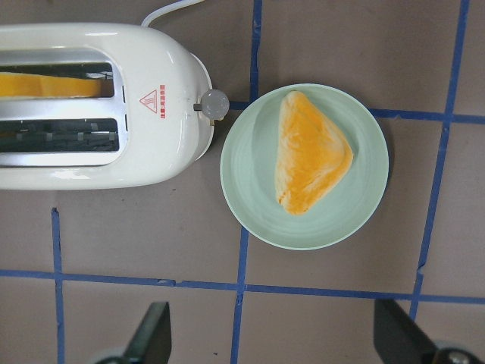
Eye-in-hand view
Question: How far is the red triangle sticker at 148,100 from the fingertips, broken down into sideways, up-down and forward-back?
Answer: 8.5cm left; 11.0cm up; 11.8cm forward

